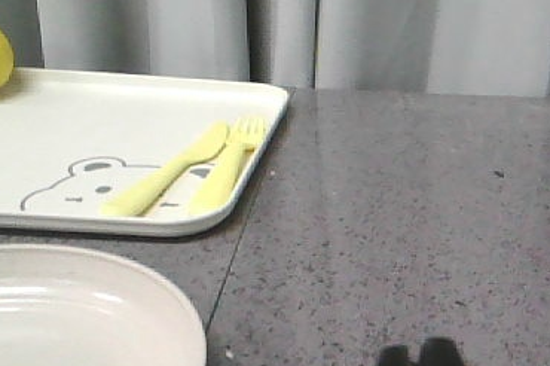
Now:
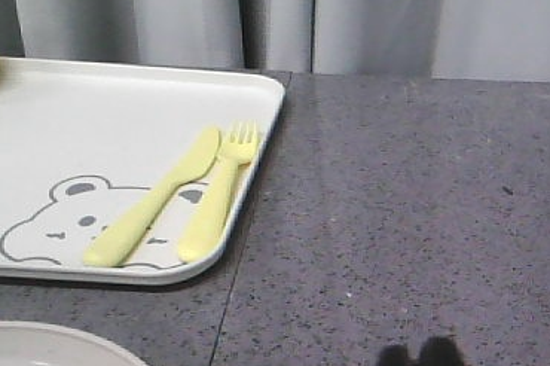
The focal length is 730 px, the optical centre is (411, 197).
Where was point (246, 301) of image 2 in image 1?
[252, 251]
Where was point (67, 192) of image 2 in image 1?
[85, 169]
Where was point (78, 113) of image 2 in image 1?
[94, 112]
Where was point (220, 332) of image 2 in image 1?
[229, 272]
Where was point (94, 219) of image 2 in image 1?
[110, 188]
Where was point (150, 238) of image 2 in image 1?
[163, 202]
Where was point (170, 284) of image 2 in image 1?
[181, 236]
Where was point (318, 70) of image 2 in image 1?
[320, 86]
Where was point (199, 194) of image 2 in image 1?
[208, 171]
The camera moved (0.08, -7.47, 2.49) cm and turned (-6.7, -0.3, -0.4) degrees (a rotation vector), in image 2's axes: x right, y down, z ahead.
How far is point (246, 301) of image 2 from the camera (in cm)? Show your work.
Same point in image 1: (252, 251)
Lens distortion: small
With the camera's turn undone = (252, 251) rotated by (6.7, 0.3, 0.4) degrees = (256, 164)
Disparity in y = 164 - 301 = -137 px
Pixels from centre = 164 - 197 = -33 px
Depth = (focal length · move down - pixels from centre · move ahead) / disparity = (730 · (-7.47) - (-33) · 2.49) / (-137) = (-5453.1 - (-82.17)) / (-137) = -5370.93 / (-137) = 39.2 cm
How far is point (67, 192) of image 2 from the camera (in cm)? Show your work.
Same point in image 1: (85, 169)
Lens distortion: small
With the camera's turn undone = (85, 169) rotated by (6.7, 0.3, 0.4) degrees = (86, 81)
Disparity in y = 81 - 192 = -111 px
Pixels from centre = 81 - 197 = -116 px
Depth = (focal length · move down - pixels from centre · move ahead) / disparity = (730 · (-7.47) - (-116) · 2.49) / (-111) = (-5453.1 - (-288.84)) / (-111) = -5164.26 / (-111) = 46.5 cm
